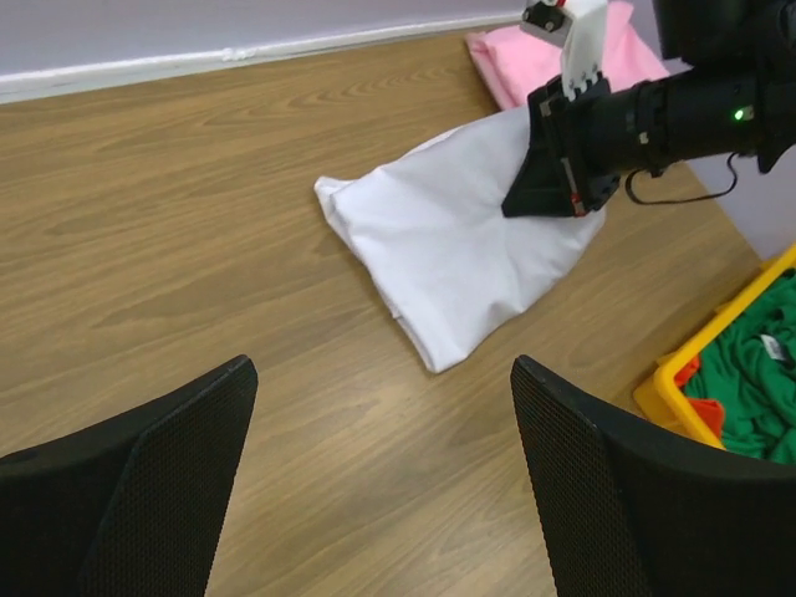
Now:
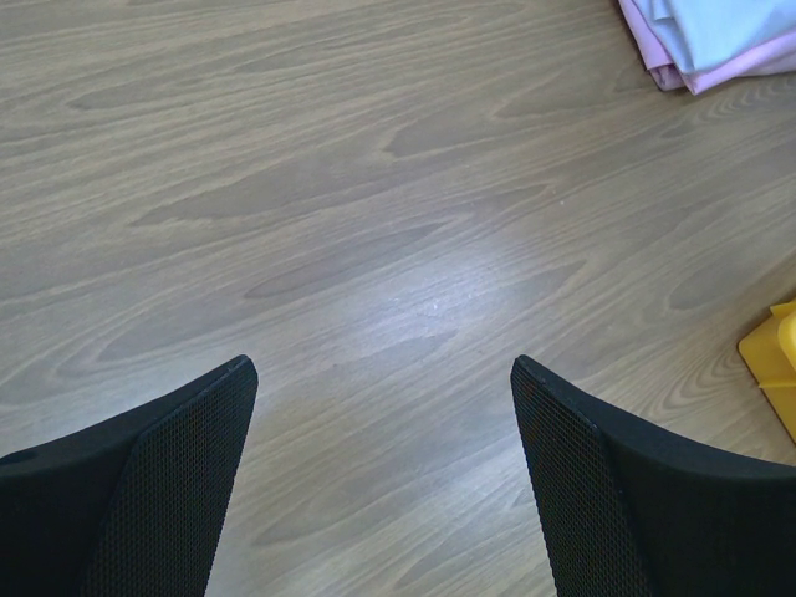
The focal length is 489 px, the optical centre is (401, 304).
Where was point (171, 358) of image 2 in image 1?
hidden
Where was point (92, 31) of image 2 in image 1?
[67, 173]
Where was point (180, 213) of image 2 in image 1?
[137, 314]
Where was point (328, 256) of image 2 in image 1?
[266, 342]
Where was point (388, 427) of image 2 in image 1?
[322, 488]
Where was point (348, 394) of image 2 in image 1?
[285, 461]
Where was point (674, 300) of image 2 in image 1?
[573, 359]
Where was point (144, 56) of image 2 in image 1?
[110, 190]
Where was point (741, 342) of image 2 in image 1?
[635, 392]
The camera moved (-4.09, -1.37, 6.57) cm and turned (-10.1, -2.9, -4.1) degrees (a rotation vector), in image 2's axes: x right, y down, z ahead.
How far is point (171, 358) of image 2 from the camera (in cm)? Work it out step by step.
In image 1: hidden, so can't triangulate
Depth by eye ~ 31.0 cm
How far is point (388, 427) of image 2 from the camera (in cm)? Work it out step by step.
In image 1: (322, 488)
Lens distortion: small
Without the rotation = (322, 488) rotated by (10.1, 2.9, 4.1) degrees = (341, 389)
Parallax in x = 341 - 388 = -47 px
Pixels from centre = 341 - 401 = -60 px
Depth = (focal length * move right - pixels from centre * move ahead) / parallax = (489 * (-4.09) - (-60) * 6.57) / (-47) = (-2000.01 - (-394.2)) / (-47) = -1605.81 / (-47) = 34.2 cm
